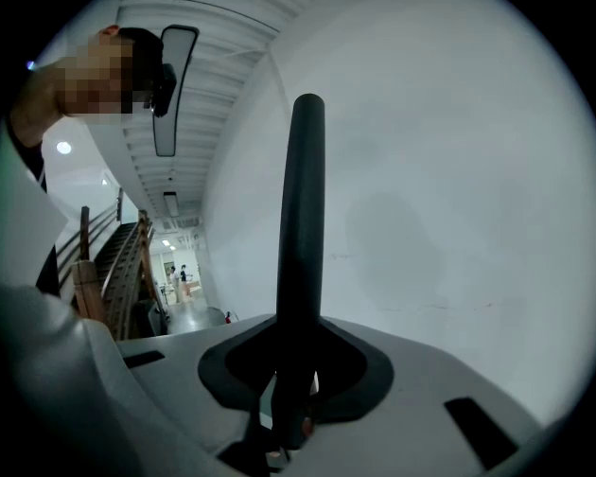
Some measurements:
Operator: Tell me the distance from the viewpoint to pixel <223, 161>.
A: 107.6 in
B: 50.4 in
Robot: B
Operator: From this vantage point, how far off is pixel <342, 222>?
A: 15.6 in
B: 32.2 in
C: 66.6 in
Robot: A
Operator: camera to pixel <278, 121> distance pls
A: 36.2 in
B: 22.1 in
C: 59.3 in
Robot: B
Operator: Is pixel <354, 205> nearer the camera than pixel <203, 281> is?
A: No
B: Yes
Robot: B
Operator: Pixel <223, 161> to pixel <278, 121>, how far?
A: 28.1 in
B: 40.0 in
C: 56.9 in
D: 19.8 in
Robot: B
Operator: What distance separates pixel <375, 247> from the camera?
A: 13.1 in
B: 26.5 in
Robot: A
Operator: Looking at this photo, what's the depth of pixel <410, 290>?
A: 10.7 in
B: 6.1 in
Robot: A
